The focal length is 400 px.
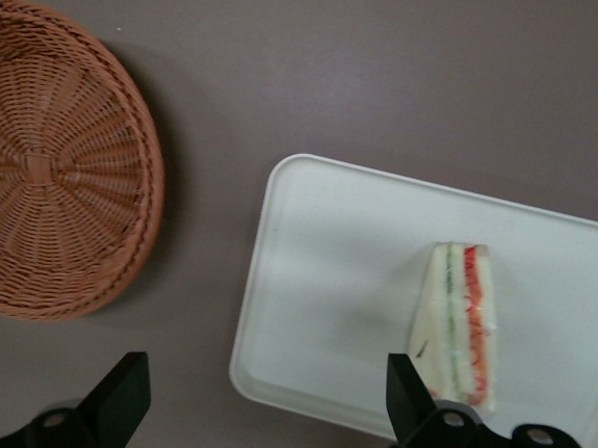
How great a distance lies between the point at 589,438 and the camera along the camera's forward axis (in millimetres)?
396

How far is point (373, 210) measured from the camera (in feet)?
1.268

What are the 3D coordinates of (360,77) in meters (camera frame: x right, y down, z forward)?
(0.056, -0.133, 0.368)

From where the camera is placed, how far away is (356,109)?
0.373 metres

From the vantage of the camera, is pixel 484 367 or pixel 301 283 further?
pixel 301 283

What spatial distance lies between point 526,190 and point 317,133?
0.199 meters

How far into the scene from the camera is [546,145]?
0.356 meters

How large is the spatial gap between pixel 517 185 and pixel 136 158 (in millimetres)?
358

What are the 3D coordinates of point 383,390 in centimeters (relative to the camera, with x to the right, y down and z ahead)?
(8.8, 17.4, 41.7)

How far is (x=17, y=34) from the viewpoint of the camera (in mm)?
364

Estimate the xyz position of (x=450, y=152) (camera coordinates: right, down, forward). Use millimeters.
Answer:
(139, -66, 368)

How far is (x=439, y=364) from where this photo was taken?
32.2cm

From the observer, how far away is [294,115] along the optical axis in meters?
0.382

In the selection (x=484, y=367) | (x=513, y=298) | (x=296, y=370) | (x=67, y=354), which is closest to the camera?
(x=484, y=367)

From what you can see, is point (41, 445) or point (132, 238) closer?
point (41, 445)

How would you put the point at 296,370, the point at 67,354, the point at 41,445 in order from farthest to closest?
the point at 67,354 > the point at 296,370 > the point at 41,445

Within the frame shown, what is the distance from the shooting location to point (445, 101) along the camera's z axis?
1.185 feet

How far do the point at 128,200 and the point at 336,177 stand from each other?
20.6cm

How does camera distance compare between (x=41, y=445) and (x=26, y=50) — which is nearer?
(x=41, y=445)

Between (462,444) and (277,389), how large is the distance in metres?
0.368

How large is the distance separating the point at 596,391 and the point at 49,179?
0.585 m

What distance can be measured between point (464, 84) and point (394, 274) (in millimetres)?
185

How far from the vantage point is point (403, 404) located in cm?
12.1
